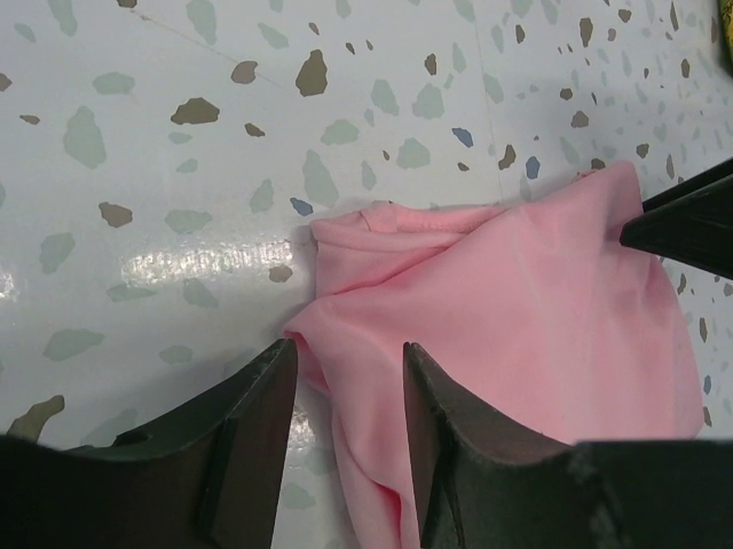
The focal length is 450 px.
Of the two, point x=219, y=532 and point x=344, y=293, the farther is point x=344, y=293.
Of the two, point x=635, y=378 and point x=125, y=85, the farther is point x=635, y=378.
Of the two, point x=155, y=281 and point x=324, y=420, the farther is point x=324, y=420.
Along the camera's viewing axis, point x=381, y=397 is 7.3 inches out.
The straight-line distance between point x=635, y=378 and point x=381, y=397 is 6.6 inches.
